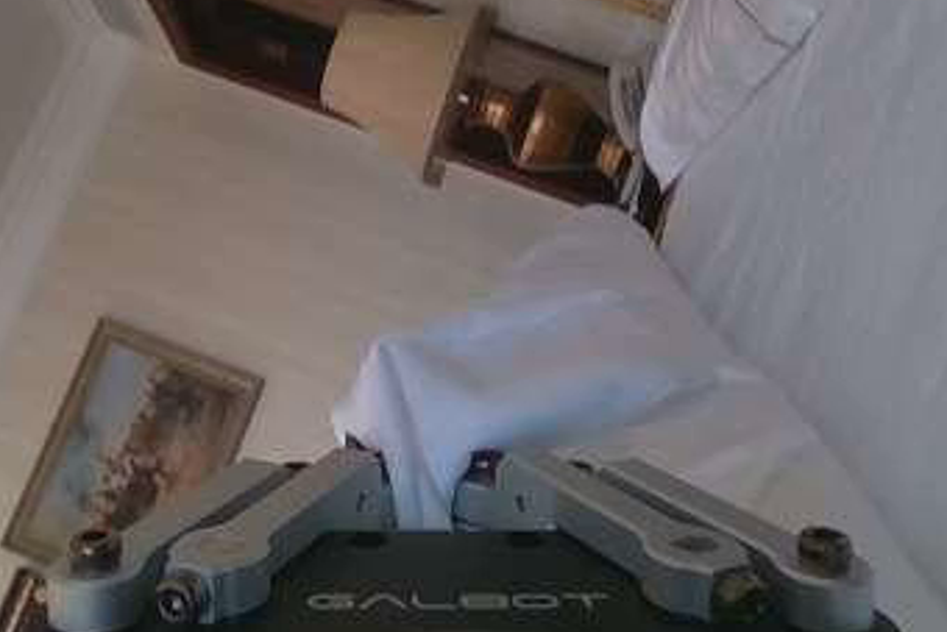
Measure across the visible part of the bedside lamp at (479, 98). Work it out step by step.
True size: about 60.9 cm
Endpoints: (321, 91), (588, 103)
Size in the image = sqrt((588 - 321)^2 + (103 - 91)^2) = 267 px
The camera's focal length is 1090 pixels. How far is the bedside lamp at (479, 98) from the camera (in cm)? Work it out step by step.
Distance = focal length * true size / size in the image = 1090 * 60.9 / 267 = 248.6 cm
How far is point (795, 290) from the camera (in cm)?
90.8
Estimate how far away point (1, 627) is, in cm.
337.6
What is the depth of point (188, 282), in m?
3.704
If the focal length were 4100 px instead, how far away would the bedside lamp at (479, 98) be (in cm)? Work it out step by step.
Distance = focal length * true size / size in the image = 4100 * 60.9 / 267 = 935.2 cm
